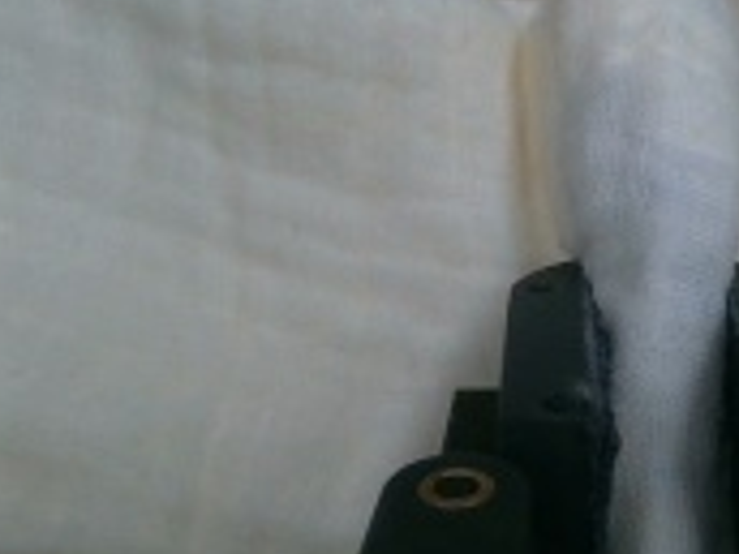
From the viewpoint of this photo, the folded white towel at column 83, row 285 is 0.127 m away.
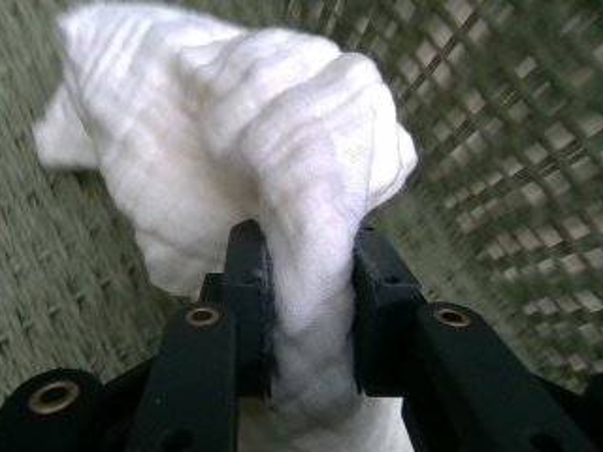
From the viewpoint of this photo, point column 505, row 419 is 0.051 m away.
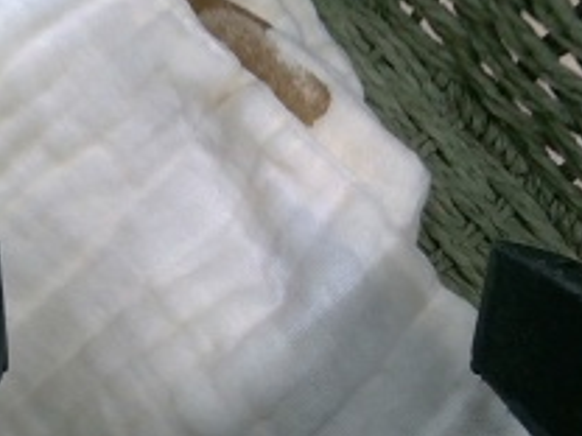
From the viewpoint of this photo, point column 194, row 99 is 0.141 m away.
